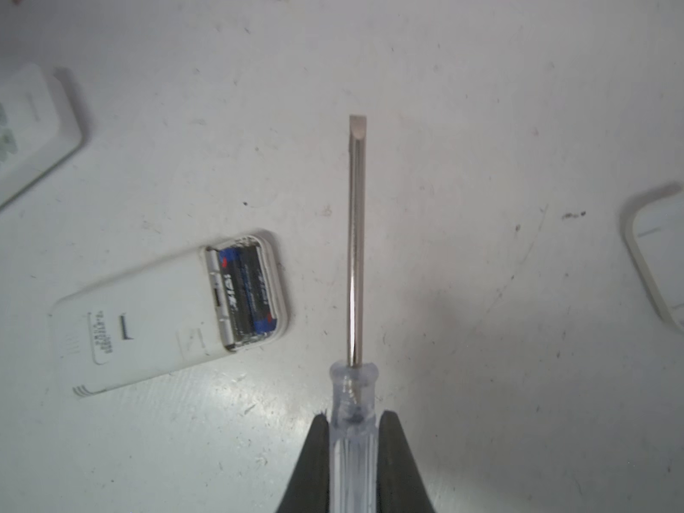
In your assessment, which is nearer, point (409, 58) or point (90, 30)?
point (409, 58)

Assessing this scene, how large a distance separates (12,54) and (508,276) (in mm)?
360

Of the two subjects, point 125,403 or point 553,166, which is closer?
point 553,166

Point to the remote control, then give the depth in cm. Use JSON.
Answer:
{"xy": [148, 324], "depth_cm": 14.6}

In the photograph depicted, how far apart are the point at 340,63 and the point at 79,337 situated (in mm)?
200

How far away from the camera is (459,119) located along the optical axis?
146 mm

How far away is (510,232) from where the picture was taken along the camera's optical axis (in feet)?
0.434

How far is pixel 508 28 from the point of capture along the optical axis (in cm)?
14.9

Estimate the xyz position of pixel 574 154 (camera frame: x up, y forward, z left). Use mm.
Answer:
(44, 133, -108)

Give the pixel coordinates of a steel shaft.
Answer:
(356, 248)

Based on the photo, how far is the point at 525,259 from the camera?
5.09 inches

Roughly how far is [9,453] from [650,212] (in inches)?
14.03

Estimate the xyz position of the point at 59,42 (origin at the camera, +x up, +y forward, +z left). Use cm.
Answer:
(14.0, 21.4, 19.9)

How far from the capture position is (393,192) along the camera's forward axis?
14.7cm

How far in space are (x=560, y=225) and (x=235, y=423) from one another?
0.182 meters

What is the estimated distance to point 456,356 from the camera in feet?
0.421

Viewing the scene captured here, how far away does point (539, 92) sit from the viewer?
141 mm

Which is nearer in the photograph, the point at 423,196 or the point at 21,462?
the point at 423,196

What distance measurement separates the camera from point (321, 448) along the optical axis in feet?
0.238

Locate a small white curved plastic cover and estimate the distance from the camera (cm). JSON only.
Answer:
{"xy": [677, 266], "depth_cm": 11.4}
